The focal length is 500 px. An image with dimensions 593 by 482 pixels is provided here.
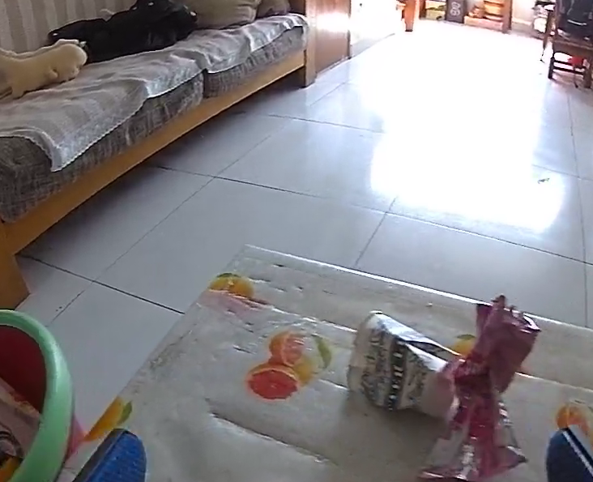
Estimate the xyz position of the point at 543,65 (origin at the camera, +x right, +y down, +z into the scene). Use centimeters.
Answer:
(172.3, -130.4, 310.2)

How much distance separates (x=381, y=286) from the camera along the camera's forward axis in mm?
479

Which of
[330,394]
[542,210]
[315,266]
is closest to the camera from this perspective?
[330,394]

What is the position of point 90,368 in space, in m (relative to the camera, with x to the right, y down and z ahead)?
(-0.441, 0.259, 0.968)

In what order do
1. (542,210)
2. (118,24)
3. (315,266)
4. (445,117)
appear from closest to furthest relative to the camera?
(315,266)
(542,210)
(118,24)
(445,117)

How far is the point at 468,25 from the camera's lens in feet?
14.016

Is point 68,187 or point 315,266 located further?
point 68,187

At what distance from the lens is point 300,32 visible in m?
2.167

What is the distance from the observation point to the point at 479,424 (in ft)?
0.996

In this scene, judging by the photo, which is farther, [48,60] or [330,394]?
[48,60]

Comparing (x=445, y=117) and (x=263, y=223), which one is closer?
(x=263, y=223)

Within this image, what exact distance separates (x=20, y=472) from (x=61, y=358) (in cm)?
10.7

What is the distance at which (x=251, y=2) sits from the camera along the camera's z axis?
2005 mm

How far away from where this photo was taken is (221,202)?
151.4cm

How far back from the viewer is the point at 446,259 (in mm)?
1244

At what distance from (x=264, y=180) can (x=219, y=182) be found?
0.148m

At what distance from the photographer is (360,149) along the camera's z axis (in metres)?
1.813

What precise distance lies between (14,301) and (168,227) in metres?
0.485

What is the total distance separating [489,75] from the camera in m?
2.752

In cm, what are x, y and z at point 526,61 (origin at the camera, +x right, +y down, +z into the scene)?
(161.5, -133.2, 316.3)

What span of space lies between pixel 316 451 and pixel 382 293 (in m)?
0.183

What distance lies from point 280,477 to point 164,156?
1632 mm

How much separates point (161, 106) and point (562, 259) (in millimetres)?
1250
